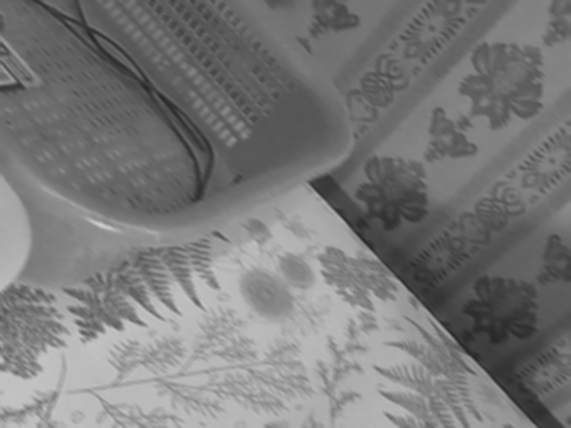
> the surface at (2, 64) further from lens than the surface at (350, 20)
nope
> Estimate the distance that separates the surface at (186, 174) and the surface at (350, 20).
The distance is about 199 millimetres.
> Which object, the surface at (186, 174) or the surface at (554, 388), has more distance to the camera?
The surface at (554, 388) is further.
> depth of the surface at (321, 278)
Somewhere near 553 millimetres.
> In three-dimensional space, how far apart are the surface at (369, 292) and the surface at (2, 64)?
About 286 millimetres apart.
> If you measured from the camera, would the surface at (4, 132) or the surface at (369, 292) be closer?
It's the surface at (4, 132).
